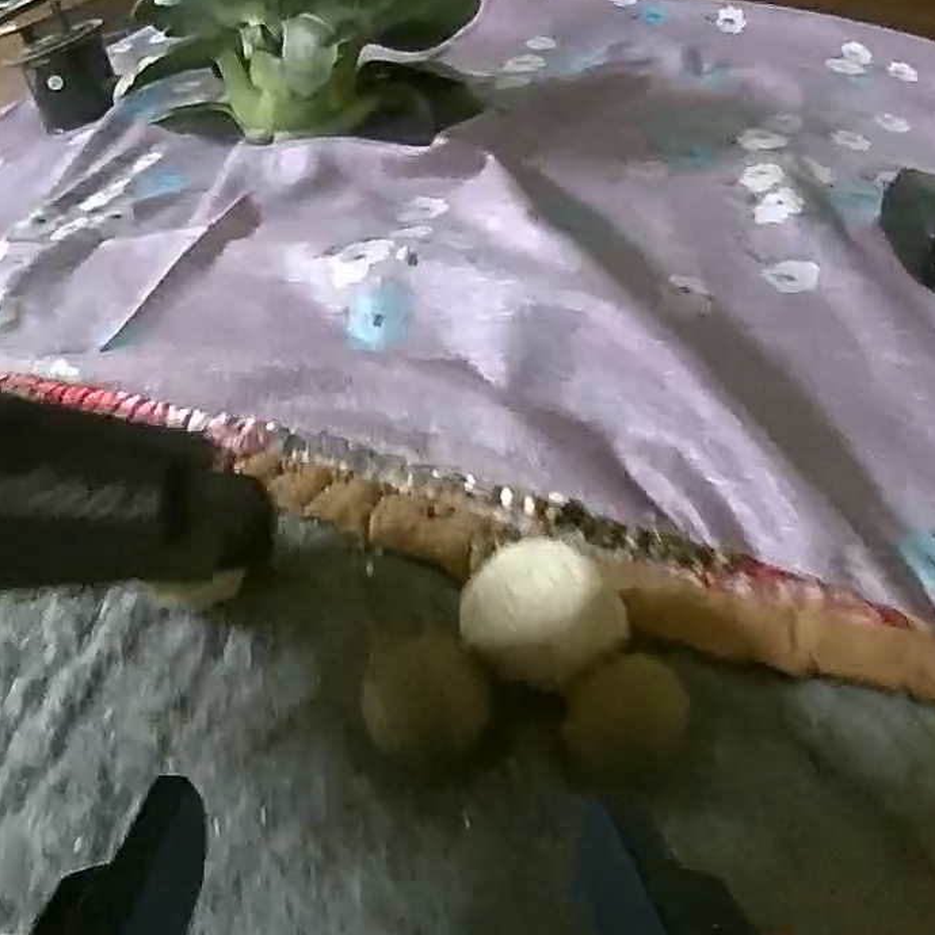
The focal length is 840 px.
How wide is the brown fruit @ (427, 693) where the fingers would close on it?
approximately 2.2 centimeters
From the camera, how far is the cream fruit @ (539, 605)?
approximately 14.0 centimeters
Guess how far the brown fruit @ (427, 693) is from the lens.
approximately 13.5 centimeters
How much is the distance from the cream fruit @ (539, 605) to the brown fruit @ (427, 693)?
approximately 2.5 centimeters
